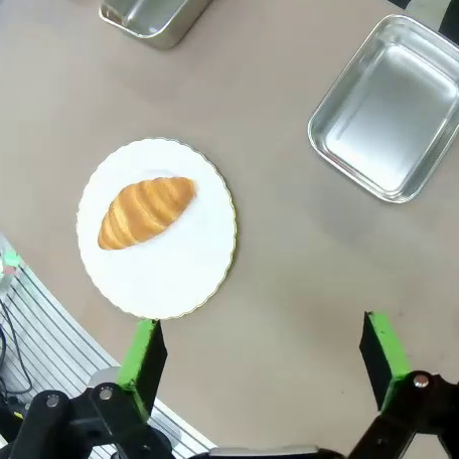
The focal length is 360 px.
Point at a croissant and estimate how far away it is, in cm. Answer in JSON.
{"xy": [144, 209], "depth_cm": 41.1}
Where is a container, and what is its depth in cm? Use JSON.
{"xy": [386, 124], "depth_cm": 37.3}
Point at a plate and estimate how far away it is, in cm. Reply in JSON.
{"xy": [159, 278], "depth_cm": 42.3}
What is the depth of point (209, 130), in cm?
42.0
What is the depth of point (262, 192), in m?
0.408
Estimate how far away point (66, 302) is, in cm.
47.3
